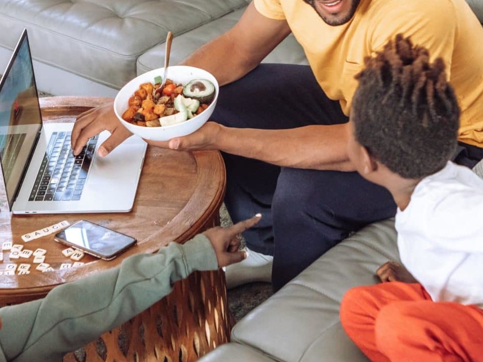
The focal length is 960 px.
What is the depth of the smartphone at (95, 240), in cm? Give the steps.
Opposite edges: (55, 235), (136, 242)
Physical size parallel to the image plane ≈ 15.9 cm
Size in pixels = sqrt((136 - 55)^2 + (242 - 235)^2) = 81 px
Depth = focal length * physical size / size in pixels = 960 * 15.9 / 81 = 188.4 cm
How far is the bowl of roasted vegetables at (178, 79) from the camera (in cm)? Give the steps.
Opposite edges: (113, 103), (216, 103)
Physical size parallel to the image plane ≈ 22.2 cm
Size in pixels = 216 - 113 = 103 px
Depth = focal length * physical size / size in pixels = 960 * 22.2 / 103 = 206.9 cm
